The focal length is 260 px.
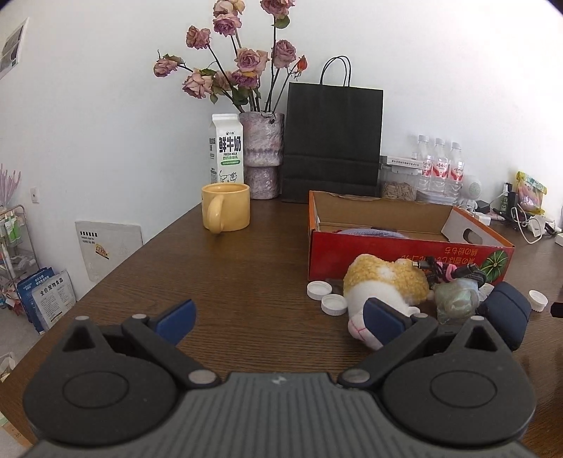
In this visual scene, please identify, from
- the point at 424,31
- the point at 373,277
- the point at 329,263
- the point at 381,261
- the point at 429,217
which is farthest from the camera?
the point at 424,31

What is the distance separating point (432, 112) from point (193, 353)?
2.870 ft

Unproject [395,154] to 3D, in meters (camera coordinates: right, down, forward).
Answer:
(0.357, -0.250, 0.734)

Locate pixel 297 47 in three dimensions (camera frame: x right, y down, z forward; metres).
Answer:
(0.051, -0.571, 0.649)

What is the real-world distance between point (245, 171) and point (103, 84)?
726mm

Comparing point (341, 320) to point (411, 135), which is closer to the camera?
point (341, 320)

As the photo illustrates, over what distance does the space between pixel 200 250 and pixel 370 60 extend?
724 mm

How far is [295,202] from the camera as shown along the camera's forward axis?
27.69 inches

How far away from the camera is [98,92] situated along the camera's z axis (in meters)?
0.745

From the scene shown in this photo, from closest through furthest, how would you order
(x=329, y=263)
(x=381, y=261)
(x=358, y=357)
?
1. (x=358, y=357)
2. (x=381, y=261)
3. (x=329, y=263)

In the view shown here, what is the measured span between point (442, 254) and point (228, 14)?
0.628 metres

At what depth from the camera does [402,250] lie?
11.90 inches

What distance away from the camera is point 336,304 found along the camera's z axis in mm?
278

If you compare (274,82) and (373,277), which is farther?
(274,82)

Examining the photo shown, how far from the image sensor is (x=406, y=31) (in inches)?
22.65

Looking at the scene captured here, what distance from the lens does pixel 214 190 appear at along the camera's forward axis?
0.530 metres

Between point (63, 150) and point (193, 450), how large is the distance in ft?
4.393

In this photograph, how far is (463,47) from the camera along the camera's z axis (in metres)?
0.552

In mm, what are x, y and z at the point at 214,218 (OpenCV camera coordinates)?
(-109, -28, 430)

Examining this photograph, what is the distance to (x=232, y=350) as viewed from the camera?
22.3 centimetres

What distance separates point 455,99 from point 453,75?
0.289 feet

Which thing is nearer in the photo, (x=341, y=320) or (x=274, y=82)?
(x=341, y=320)

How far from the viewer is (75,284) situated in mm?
1122
